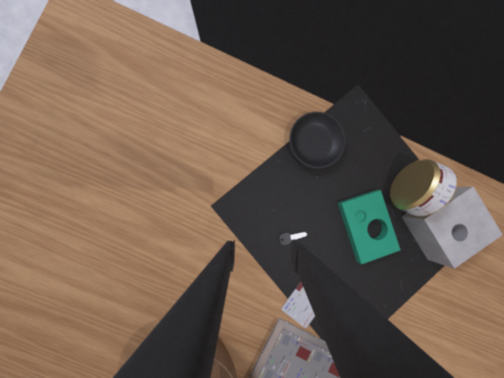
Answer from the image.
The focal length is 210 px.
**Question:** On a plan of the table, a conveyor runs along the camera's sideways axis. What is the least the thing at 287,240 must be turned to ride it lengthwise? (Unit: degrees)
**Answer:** 11

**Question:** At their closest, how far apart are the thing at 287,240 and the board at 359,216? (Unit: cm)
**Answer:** 6.9

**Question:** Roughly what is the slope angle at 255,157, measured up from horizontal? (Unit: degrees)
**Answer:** 0

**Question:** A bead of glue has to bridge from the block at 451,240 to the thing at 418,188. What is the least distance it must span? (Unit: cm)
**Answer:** 0.7

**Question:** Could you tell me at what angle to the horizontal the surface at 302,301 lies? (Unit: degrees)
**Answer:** 0

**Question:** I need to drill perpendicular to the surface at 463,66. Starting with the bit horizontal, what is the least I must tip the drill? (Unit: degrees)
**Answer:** 0

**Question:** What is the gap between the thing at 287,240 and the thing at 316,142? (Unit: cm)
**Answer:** 10.9

